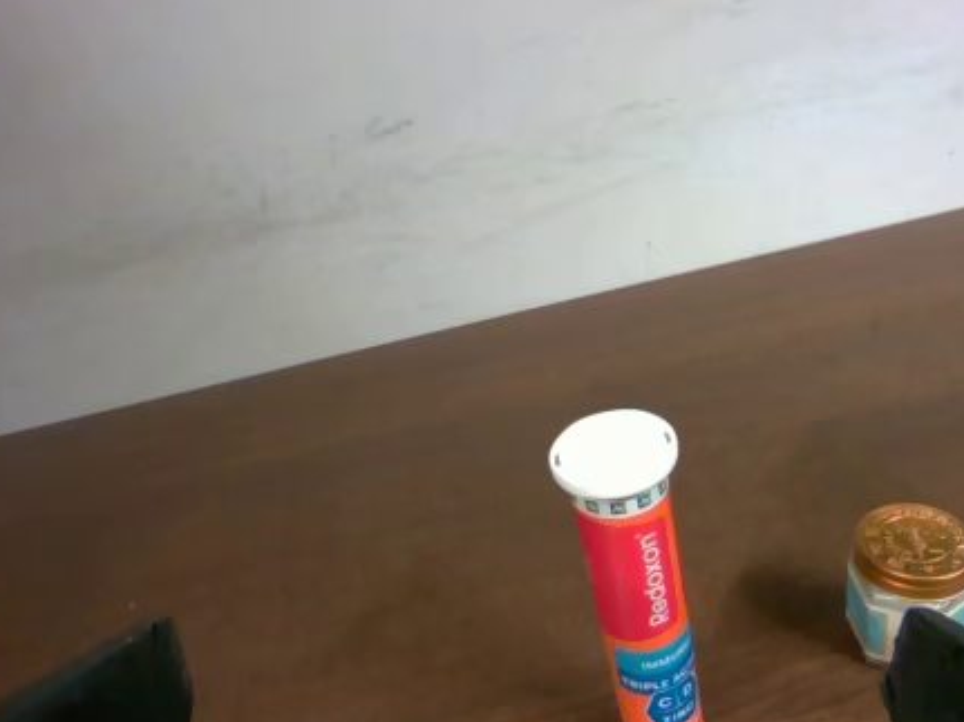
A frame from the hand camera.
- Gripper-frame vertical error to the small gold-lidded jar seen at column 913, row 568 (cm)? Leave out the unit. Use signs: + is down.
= 8.5
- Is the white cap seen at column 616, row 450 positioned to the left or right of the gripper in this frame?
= right
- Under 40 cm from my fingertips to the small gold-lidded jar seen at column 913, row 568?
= yep
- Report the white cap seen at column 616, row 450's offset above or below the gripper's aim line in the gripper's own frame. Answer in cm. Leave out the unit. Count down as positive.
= 2.0
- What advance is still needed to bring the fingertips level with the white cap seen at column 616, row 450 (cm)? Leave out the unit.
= 8.6
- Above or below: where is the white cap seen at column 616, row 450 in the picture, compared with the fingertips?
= above
